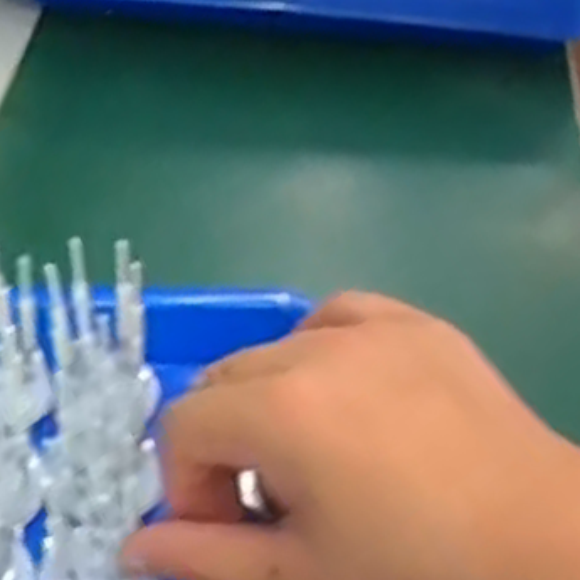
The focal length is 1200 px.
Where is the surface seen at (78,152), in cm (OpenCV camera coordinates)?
(-10.8, -7.0, 60.3)

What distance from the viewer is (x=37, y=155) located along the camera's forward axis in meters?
0.58

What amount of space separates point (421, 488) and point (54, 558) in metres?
0.13

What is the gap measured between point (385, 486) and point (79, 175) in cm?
30.7

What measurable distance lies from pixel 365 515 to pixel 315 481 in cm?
1.7

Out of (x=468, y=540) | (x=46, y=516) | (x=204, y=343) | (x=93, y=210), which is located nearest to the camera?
(x=468, y=540)

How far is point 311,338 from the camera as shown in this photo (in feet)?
1.29

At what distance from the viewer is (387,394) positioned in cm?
34.9

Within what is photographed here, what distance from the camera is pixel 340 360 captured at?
35.5cm

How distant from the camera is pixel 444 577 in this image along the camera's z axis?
352 millimetres

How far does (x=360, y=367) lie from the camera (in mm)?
353

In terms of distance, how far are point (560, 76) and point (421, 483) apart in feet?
1.18

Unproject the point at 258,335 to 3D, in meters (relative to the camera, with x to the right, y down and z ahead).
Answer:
(-0.012, 0.017, 0.467)

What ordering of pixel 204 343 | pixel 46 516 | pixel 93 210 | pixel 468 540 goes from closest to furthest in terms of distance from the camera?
pixel 468 540
pixel 46 516
pixel 204 343
pixel 93 210

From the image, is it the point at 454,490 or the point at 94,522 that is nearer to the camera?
the point at 454,490

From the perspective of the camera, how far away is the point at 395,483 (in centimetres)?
34.9

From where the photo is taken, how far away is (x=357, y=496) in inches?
13.79

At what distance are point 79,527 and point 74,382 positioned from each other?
5.1cm

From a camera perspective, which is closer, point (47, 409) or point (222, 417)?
point (222, 417)

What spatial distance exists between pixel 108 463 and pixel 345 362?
4.25 inches

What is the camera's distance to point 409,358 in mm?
360

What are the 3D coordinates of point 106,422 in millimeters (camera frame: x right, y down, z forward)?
(-64, 46, 422)

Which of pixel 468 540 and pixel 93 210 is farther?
pixel 93 210
